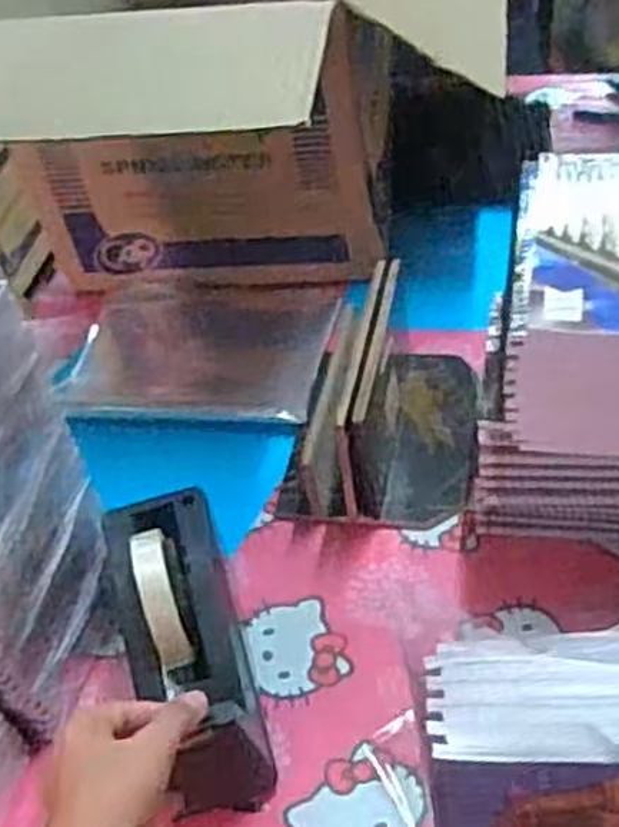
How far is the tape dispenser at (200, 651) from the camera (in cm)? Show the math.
Opposite edges: (148, 499), (228, 809)
Actual size: about 21.8 cm
Size in the image = sqrt((228 - 148)^2 + (809 - 499)^2) = 320 px
Focal length: about 970 px
Depth = focal length * actual size / size in the image = 970 * 21.8 / 320 = 66.1 cm
